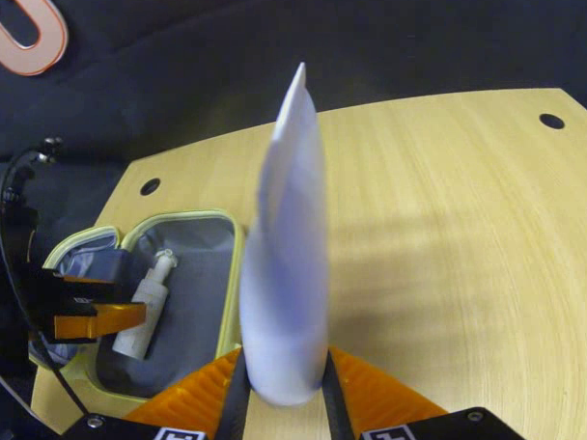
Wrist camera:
Q: At what distance from the camera does point (53, 392) appear (metres)? Tell me briefly.
A: Maybe 0.328 m.
Q: What's the straight distance from point (53, 392) over to point (417, 68) (metres)? Answer in a sentence.
A: The distance is about 0.918 m.
Q: Which of the two, point (418, 41) or point (420, 308), is further from the camera? Tell me briefly.
A: Farther: point (418, 41)
Q: Quick one: depth of point (490, 387) (metres)? Tell me briefly.
A: 0.231 m, roughly.
Q: Please report the distance between the lens and point (417, 68). [metres] Tell me briefly.
A: Depth: 0.473 m.
Q: What's the range from the camera to point (174, 148) (metres)? Answer in a sentence.
A: It's about 0.698 m away.
Q: What's the depth of point (401, 172) in this frame (metres)? Tell me briefly.
A: Somewhere near 0.464 m.
Q: Quick check: how far is point (418, 41) from point (490, 387) (metres)? Tell me briefly.
A: 0.573 m
